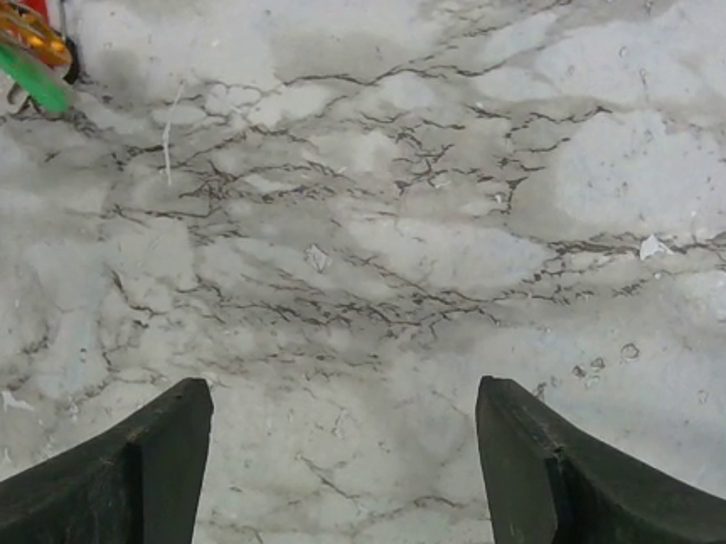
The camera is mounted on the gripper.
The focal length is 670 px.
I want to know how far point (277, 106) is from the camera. 0.268 m.
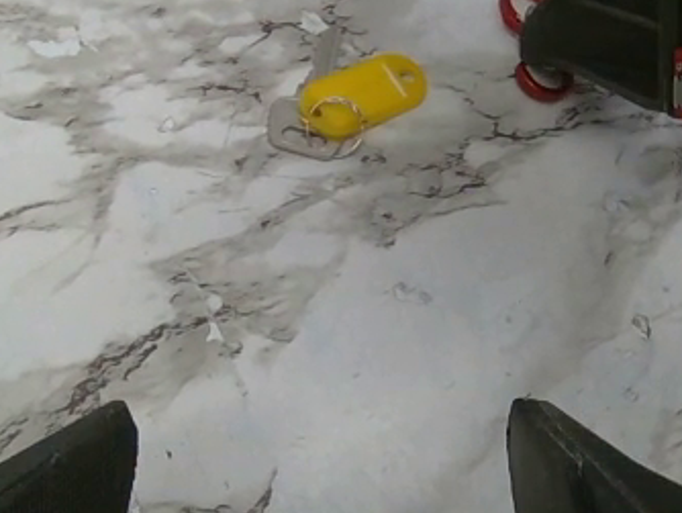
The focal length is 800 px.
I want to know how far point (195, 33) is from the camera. 0.275 m.
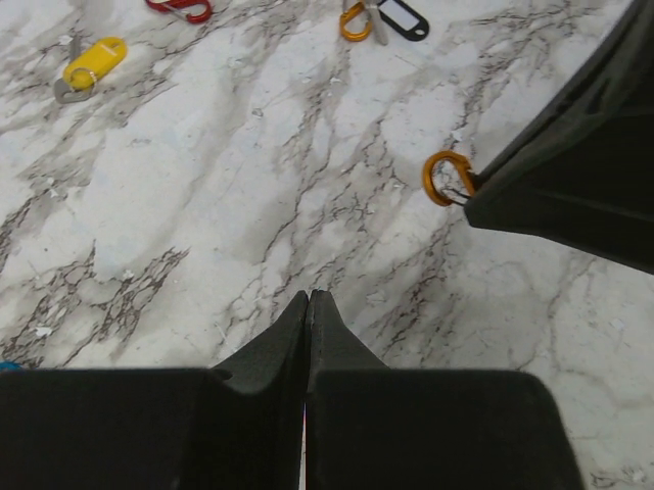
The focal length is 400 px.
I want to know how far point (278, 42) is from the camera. 0.283 m.
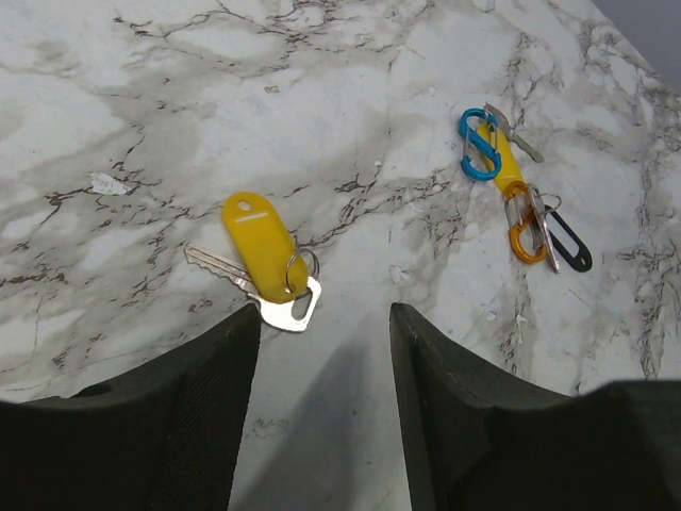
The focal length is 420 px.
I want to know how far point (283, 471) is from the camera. 0.138 m.
